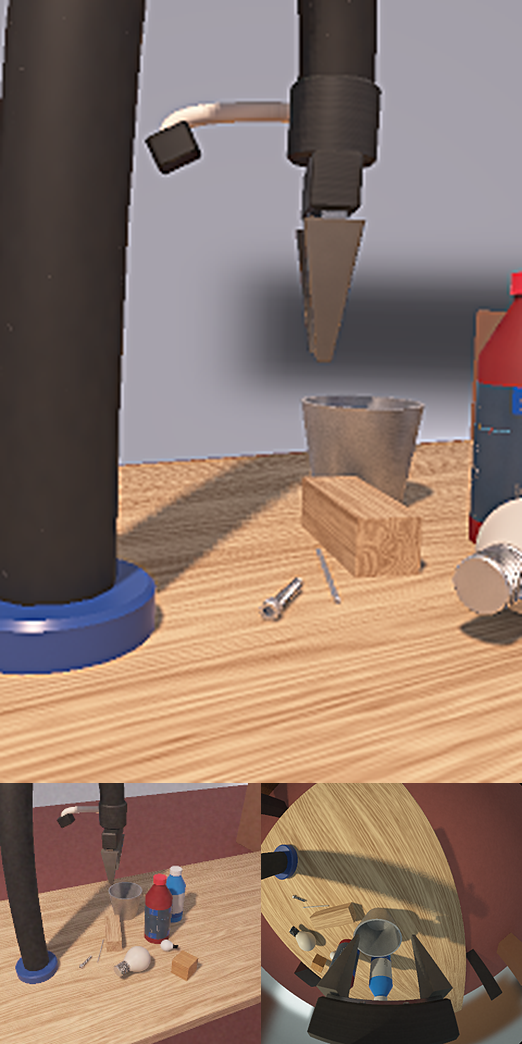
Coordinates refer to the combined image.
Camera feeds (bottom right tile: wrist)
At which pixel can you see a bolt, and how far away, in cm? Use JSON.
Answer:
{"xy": [297, 898], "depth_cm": 22.9}

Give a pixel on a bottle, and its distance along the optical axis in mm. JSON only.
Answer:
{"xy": [380, 977], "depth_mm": 240}

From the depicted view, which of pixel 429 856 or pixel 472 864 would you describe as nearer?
pixel 429 856

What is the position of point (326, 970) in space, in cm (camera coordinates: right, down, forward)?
(-24.4, 21.7, 36.1)

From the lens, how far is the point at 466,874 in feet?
3.634

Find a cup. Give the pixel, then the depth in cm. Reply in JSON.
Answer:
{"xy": [378, 933], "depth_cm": 28.0}

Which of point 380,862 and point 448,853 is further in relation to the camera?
point 448,853

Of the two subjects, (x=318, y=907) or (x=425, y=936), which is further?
(x=425, y=936)

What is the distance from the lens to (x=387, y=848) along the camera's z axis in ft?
0.688

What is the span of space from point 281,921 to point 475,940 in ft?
7.425

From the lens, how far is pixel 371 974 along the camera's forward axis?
0.258 metres

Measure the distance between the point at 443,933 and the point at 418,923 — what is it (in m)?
0.091

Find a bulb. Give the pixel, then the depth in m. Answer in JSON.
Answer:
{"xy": [304, 938], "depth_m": 0.241}

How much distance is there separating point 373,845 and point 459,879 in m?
1.241

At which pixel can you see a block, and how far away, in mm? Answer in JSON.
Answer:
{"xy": [333, 916], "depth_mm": 231}

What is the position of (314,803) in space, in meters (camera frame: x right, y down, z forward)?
(-0.165, -0.249, 0.138)

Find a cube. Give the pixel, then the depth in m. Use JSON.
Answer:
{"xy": [319, 963], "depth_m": 0.298}

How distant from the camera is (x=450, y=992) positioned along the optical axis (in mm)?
532

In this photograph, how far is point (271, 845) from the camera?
6.19 inches

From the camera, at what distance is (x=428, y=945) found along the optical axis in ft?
1.081

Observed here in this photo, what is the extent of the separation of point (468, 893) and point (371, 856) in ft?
4.605

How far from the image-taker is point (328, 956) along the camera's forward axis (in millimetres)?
328

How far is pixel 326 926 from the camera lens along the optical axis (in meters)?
0.240
